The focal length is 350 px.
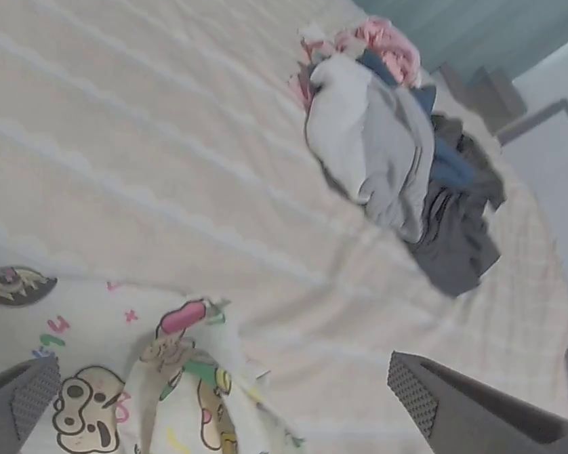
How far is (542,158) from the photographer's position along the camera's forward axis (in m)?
1.53

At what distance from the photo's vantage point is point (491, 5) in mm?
1353

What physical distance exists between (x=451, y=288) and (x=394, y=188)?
0.23m

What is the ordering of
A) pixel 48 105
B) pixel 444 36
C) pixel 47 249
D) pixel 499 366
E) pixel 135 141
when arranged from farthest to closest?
pixel 444 36, pixel 499 366, pixel 135 141, pixel 48 105, pixel 47 249

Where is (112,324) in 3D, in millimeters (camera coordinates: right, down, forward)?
(-88, 53, 167)

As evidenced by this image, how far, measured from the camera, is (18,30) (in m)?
0.23

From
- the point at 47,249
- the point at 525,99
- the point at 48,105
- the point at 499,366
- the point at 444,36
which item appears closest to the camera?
the point at 47,249

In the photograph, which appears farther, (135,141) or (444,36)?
(444,36)

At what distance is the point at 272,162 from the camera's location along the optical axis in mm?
396

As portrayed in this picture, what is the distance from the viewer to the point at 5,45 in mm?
219

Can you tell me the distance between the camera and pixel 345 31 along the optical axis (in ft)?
2.01

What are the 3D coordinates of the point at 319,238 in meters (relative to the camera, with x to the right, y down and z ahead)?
(0.040, 0.013, 0.403)

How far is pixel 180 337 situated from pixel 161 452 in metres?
0.06

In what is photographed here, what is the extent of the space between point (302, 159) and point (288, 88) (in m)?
0.13

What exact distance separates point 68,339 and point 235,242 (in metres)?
0.18

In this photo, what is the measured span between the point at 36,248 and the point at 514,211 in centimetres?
140.1

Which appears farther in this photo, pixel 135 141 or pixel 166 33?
pixel 166 33

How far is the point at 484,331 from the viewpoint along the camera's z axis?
64.4 cm

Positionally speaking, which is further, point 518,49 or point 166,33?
point 518,49

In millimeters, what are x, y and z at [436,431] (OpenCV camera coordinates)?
(40, 52, 82)

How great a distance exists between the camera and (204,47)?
0.40 m

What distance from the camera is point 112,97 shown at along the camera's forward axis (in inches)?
11.03

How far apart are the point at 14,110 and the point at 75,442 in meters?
0.24
